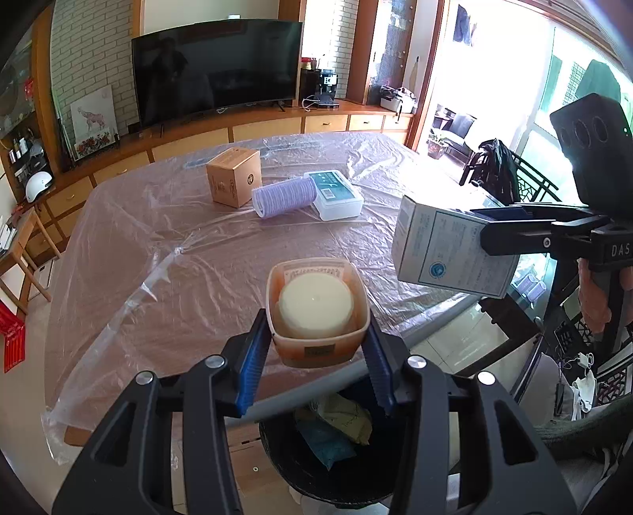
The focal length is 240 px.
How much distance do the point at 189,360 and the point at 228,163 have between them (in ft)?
0.69

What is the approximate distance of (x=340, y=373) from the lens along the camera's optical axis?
0.15 meters

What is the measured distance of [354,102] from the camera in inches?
82.11

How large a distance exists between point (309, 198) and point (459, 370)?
111.6 cm

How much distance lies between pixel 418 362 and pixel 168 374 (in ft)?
0.56

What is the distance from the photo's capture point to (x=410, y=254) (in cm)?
12.6

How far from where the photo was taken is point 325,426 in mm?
354

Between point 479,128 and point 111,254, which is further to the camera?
point 479,128

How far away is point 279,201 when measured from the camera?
0.26m

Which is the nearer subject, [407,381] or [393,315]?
[407,381]

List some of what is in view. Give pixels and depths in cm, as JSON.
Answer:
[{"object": "teal label", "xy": [334, 194], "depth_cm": 27.9}, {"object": "tabletop", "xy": [166, 238], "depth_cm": 24.0}]

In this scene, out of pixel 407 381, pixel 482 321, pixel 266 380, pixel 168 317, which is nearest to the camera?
pixel 407 381

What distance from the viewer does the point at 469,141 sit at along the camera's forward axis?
226.1cm

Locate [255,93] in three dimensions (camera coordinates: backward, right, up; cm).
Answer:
(-147.4, -43.5, 123.0)

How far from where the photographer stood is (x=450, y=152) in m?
2.45

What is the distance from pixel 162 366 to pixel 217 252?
4.89 inches

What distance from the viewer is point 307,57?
63.61 inches

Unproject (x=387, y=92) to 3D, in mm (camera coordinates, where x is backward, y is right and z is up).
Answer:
(-1944, 735, 1672)
